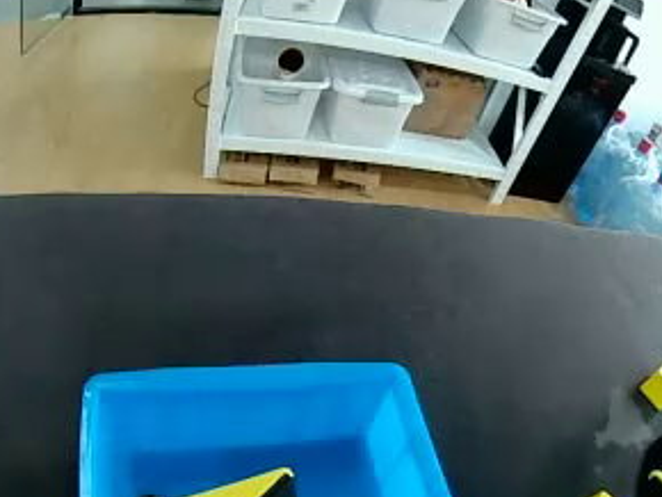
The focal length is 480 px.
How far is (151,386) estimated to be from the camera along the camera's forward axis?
22.0 cm

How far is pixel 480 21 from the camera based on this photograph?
1.361 meters

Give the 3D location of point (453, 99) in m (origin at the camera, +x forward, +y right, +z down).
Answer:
(1.671, 0.421, -0.557)

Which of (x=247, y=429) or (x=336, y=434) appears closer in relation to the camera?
(x=247, y=429)

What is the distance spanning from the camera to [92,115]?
70.89 inches

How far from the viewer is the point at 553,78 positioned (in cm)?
147.2

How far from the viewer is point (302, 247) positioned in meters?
0.405

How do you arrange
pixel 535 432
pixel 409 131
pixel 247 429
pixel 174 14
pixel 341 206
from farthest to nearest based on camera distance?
1. pixel 174 14
2. pixel 409 131
3. pixel 341 206
4. pixel 535 432
5. pixel 247 429

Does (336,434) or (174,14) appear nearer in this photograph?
(336,434)

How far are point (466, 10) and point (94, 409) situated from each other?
1611 millimetres

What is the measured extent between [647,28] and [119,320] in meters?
2.448

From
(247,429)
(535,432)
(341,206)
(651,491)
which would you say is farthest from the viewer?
(341,206)

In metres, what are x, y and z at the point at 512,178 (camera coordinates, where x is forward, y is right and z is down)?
(1.759, 0.690, -0.282)

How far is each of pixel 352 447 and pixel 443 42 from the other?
4.801ft

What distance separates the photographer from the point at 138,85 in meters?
2.027

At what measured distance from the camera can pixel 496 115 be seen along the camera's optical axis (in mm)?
1851

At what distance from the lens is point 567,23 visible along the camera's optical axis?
146.2 cm

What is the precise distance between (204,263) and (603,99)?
5.720ft

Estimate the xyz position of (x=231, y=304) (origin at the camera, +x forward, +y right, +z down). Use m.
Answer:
(0.350, -0.074, 0.039)

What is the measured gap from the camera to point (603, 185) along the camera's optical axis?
1702mm

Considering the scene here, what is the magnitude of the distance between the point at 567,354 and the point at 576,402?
50 mm

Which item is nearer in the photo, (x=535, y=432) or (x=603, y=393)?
(x=535, y=432)

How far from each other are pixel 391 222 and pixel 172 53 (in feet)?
7.645
